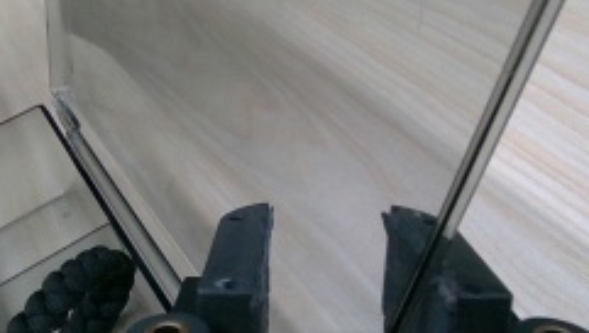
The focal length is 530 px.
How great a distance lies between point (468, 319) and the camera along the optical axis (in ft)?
0.23

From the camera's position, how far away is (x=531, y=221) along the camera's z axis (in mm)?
195

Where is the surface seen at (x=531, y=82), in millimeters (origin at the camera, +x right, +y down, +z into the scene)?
(109, -38, 251)

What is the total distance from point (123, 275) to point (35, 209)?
7.3 cm

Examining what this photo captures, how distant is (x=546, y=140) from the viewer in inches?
8.80

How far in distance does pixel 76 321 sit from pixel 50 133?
0.262 feet

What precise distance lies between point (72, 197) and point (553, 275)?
0.650 feet

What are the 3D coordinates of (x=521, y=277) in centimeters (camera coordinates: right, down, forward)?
(7.7, 3.8, 17.9)

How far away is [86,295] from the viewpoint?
0.593ft

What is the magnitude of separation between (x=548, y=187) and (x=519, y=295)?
5.2 cm

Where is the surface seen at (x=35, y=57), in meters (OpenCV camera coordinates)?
(-0.163, -0.068, 0.335)

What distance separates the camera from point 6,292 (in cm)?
19.4

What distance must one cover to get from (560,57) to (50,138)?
235 mm

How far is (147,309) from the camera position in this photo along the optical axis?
18.9 centimetres

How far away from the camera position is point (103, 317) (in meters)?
0.18

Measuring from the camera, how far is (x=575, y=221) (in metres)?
0.19

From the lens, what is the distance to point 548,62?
0.26 meters

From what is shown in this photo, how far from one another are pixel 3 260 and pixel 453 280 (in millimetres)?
204
